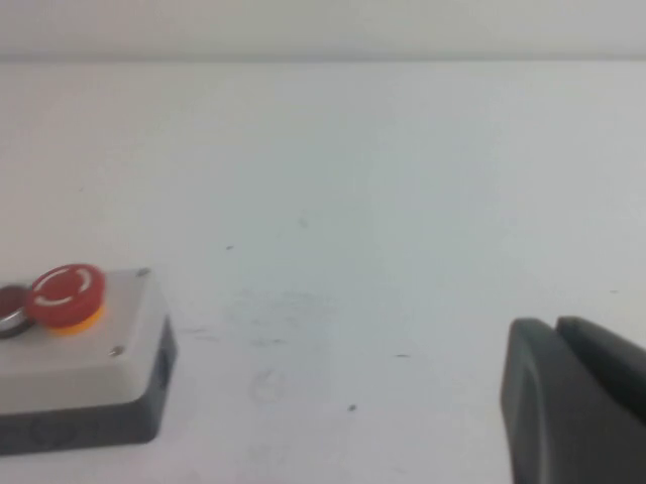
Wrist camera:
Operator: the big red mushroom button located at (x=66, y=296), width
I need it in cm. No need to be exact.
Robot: 4
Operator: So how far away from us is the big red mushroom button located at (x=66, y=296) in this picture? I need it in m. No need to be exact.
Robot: 0.31
